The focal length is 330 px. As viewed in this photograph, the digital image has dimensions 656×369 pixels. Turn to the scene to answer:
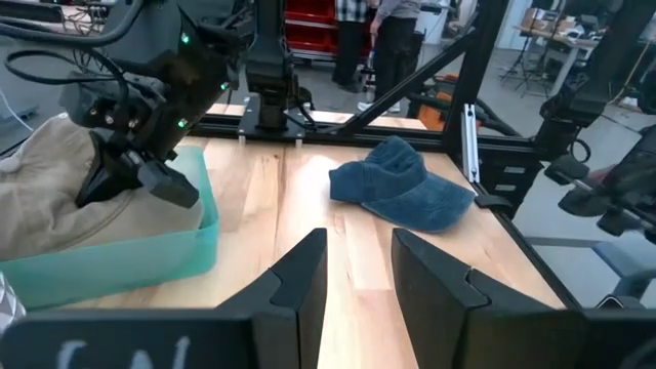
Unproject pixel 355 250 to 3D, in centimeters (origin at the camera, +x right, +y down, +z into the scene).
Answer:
(3.0, 7.9, 41.7)

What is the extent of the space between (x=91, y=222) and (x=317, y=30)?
12.706 ft

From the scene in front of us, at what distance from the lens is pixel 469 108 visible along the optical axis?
64.0 centimetres

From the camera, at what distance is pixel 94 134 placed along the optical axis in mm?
316

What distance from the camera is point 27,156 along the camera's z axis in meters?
0.32

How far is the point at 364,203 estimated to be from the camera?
1.588 feet

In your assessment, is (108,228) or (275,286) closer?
(275,286)

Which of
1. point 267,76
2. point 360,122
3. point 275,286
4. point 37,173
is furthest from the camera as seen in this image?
point 360,122

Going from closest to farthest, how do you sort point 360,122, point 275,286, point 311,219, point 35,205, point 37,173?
point 275,286 < point 35,205 < point 37,173 < point 311,219 < point 360,122

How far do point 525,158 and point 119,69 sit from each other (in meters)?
0.74

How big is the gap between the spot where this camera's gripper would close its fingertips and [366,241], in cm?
33.1

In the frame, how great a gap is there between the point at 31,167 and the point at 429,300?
392 mm

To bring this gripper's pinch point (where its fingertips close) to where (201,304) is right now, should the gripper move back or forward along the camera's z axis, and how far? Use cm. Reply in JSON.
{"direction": "forward", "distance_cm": 21.6}

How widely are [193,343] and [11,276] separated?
1.148 feet

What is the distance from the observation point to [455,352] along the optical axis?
0.06 metres

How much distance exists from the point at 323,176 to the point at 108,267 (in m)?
0.33

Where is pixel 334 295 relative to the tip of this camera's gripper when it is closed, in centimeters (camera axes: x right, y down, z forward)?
(-0.6, 9.6, 24.5)

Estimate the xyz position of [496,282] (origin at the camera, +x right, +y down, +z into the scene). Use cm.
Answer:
(3.4, 1.9, 6.7)

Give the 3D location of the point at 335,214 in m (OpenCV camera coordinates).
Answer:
(0.007, 0.039, 0.475)

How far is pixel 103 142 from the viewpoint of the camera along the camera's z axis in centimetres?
31.5

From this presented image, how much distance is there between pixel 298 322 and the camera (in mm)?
61

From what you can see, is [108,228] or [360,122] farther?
[360,122]

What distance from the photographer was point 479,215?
1.691 feet

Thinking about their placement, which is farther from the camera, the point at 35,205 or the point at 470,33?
the point at 470,33

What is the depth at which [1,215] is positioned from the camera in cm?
26.1

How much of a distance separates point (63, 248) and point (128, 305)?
0.252 feet

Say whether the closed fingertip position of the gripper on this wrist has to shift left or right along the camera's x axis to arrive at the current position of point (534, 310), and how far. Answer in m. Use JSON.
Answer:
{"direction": "right", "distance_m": 0.025}
